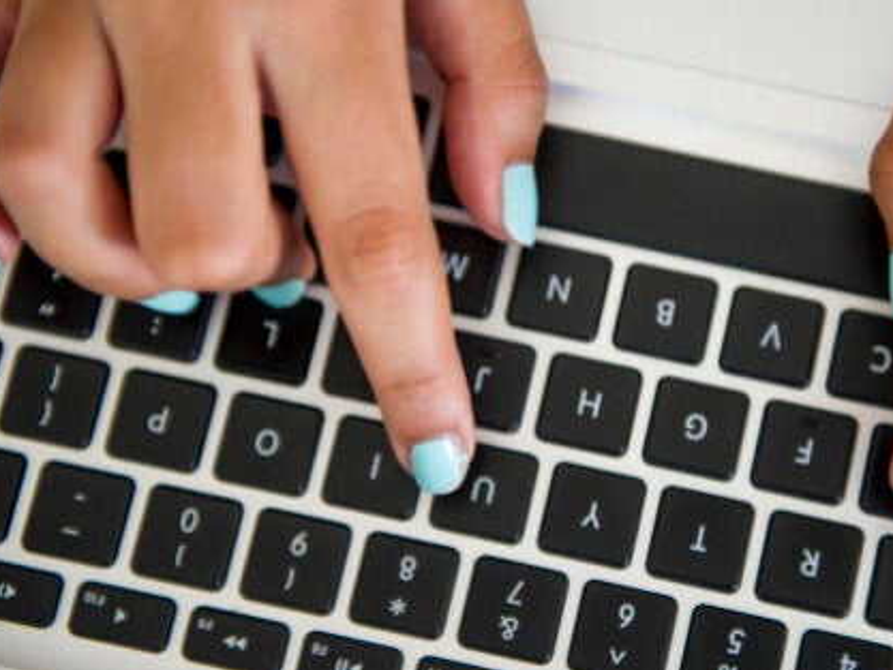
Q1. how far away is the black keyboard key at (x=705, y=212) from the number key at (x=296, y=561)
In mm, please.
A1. Estimated: 87 millimetres.

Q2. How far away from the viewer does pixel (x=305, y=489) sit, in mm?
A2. Looks like 278 millimetres.

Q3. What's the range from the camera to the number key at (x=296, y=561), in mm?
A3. Looks like 276 millimetres.

